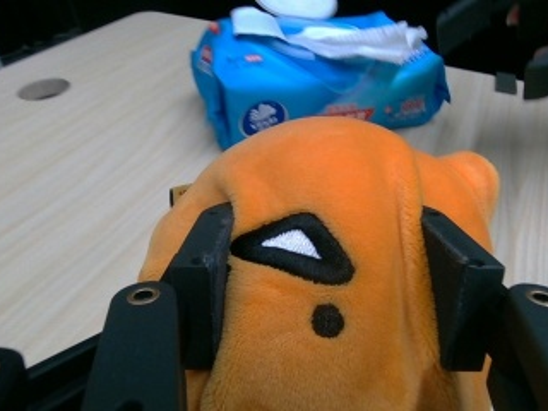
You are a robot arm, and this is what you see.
<question>What's the distance to the plush toy located at (326, 257) from the camera position?
(a) 16.1 cm (b) 8.2 cm</question>
<answer>(b)</answer>
<question>How do point (196, 125) and point (23, 261) compare, which is closer to the camera?
(a) point (23, 261) (b) point (196, 125)</question>
<answer>(a)</answer>
<question>Is the gap between the camera and point (252, 244) smaller than 5 cm?
(a) Yes (b) No</question>
<answer>(b)</answer>
